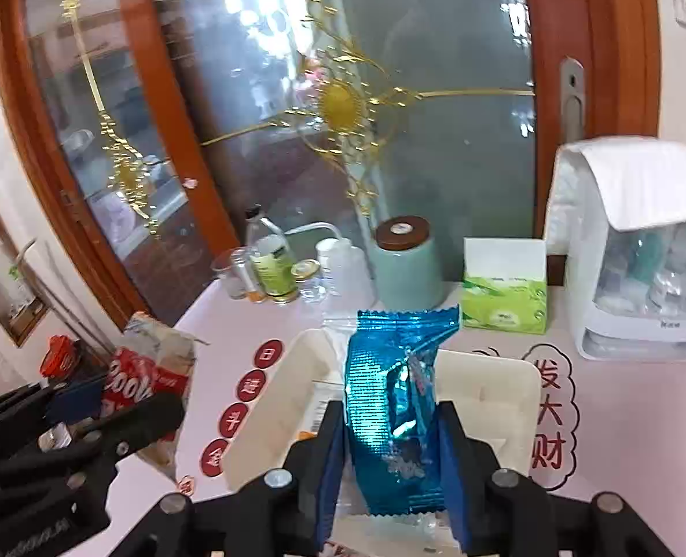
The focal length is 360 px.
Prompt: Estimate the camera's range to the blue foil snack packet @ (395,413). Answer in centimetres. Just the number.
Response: 9.4

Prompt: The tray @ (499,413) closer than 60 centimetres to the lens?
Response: yes

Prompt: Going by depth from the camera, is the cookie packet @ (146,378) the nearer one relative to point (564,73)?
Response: yes

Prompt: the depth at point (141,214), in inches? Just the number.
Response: 34.0

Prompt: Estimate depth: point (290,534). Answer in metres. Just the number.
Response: 0.057

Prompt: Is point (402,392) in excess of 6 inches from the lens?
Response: no

